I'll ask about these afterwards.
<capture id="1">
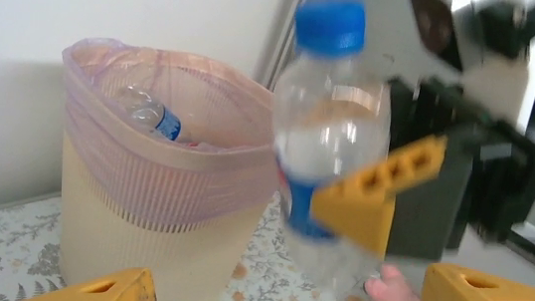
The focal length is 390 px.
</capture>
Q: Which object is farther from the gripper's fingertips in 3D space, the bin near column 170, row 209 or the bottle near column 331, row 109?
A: bin
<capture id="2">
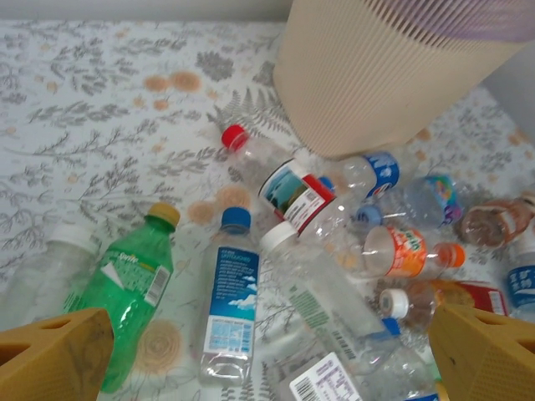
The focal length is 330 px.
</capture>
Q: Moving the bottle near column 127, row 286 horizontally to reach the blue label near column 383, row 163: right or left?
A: right
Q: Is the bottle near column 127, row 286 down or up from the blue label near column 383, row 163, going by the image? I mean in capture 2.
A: down
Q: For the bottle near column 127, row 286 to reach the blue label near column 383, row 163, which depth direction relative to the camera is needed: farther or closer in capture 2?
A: farther
